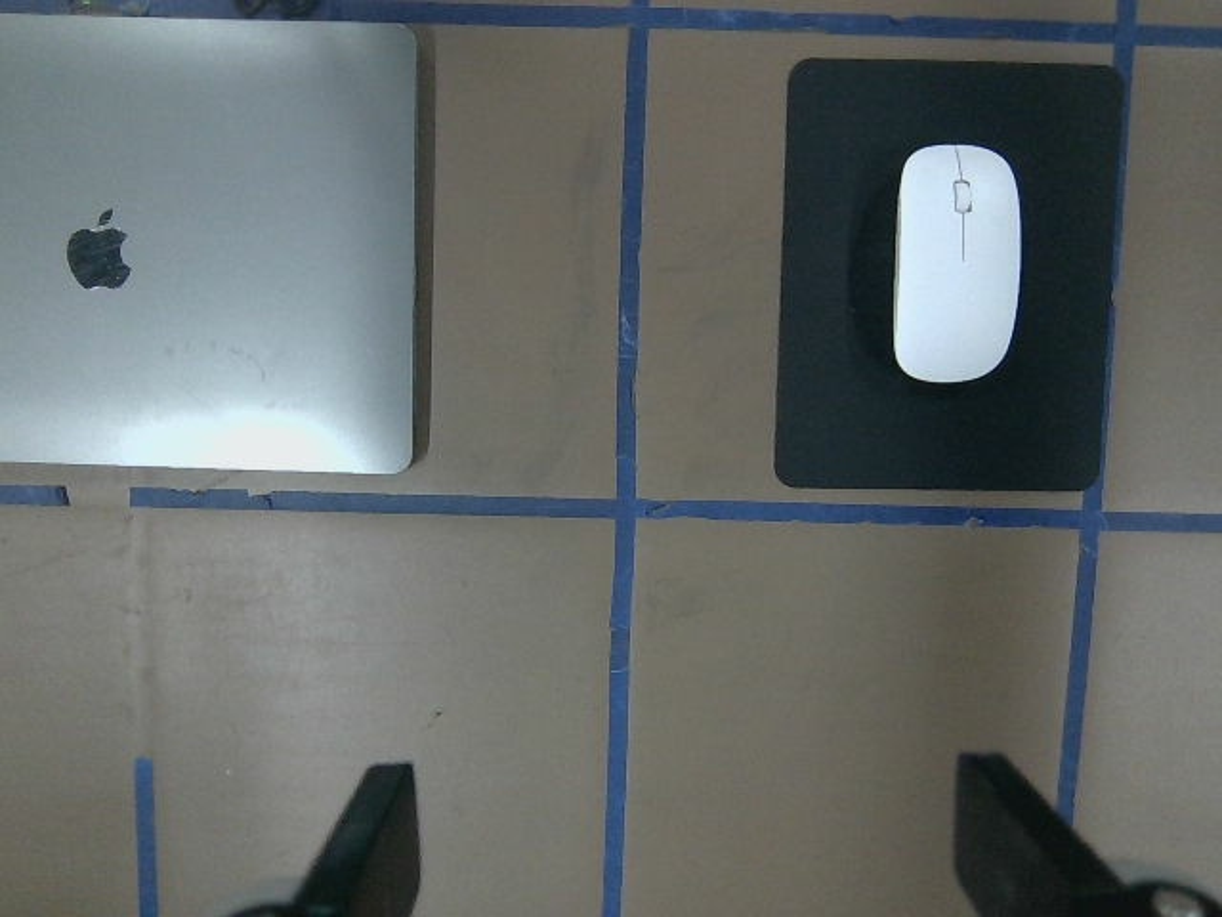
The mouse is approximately 5.8 cm in width.
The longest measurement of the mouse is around 11.1 cm.
